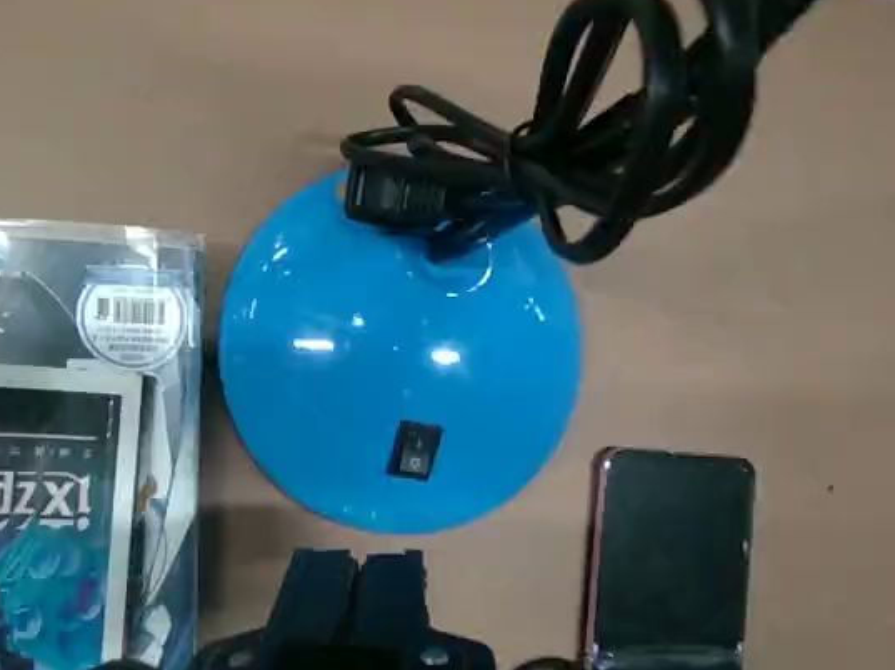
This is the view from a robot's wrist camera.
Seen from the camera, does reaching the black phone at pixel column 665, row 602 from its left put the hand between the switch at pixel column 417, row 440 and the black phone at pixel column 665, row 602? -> yes
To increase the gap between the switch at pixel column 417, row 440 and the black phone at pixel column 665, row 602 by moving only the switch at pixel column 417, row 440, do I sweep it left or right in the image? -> left
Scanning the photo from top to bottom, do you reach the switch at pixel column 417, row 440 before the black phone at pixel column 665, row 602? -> yes
